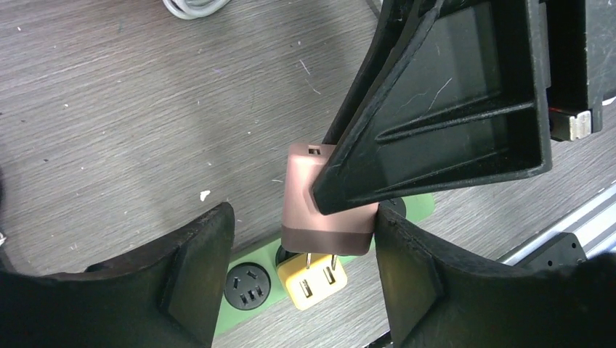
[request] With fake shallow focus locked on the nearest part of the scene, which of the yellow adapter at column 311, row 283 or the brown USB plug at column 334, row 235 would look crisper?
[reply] the brown USB plug
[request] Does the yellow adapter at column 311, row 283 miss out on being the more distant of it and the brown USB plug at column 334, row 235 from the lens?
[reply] no
